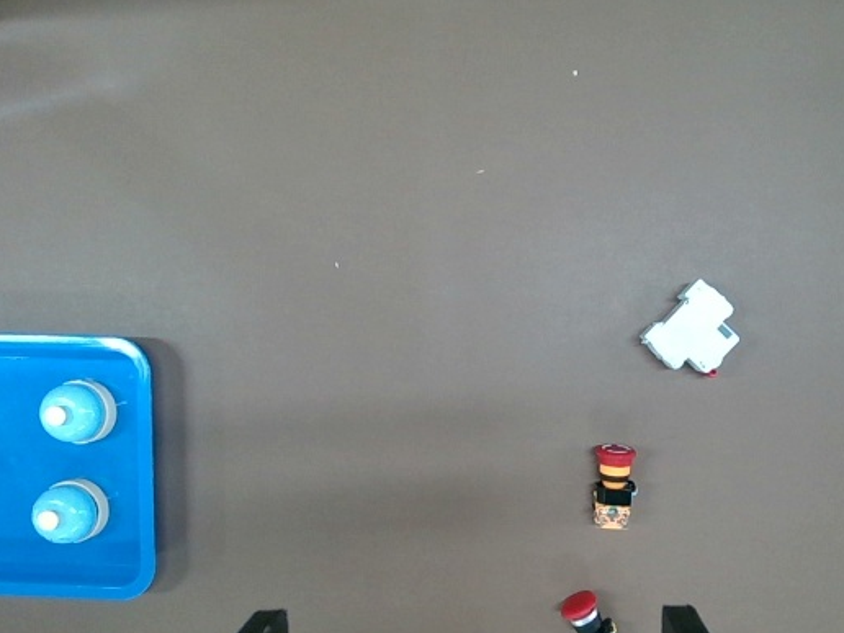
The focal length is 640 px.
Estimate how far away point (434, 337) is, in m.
0.624
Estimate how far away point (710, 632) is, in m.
0.635
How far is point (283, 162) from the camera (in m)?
0.616
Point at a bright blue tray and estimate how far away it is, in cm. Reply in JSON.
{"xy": [112, 565], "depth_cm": 65.4}
